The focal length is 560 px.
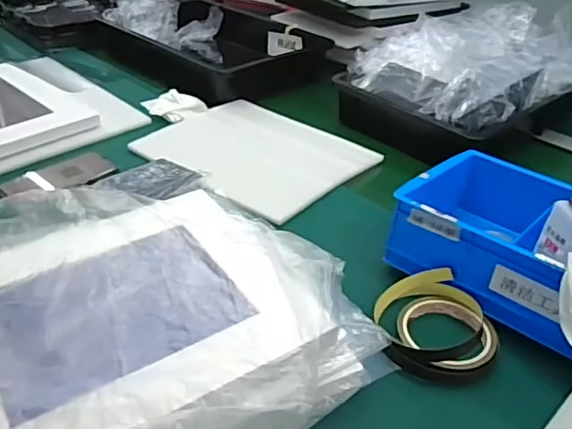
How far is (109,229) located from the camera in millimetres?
565

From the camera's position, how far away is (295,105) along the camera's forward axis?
1102mm

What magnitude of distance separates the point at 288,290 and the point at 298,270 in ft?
0.084

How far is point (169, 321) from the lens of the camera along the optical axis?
18.77 inches

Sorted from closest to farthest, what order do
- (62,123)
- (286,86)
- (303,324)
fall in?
(303,324) < (62,123) < (286,86)

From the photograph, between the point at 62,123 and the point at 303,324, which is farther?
the point at 62,123

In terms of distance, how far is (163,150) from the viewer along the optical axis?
838 millimetres

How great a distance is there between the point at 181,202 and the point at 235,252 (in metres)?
0.098

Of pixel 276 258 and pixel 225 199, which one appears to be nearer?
pixel 276 258

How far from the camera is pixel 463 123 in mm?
811

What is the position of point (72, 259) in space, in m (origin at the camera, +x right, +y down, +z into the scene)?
(-0.199, 0.042, 0.526)

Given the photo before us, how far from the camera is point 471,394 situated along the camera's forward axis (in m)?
0.499

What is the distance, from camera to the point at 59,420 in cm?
38.9

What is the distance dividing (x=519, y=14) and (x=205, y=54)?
0.631 m

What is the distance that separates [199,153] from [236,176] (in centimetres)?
8.6

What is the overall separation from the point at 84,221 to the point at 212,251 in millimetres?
137

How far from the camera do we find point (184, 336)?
0.464 meters

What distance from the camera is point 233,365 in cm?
43.7

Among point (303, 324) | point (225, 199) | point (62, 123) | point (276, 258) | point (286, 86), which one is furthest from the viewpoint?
point (286, 86)

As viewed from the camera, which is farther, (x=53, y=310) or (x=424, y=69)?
(x=424, y=69)

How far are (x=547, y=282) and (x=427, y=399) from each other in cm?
15.3

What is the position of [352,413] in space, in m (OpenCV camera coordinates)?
(0.056, 0.169, 0.479)

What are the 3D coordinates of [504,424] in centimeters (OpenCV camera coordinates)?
(18.2, 17.5, 46.9)
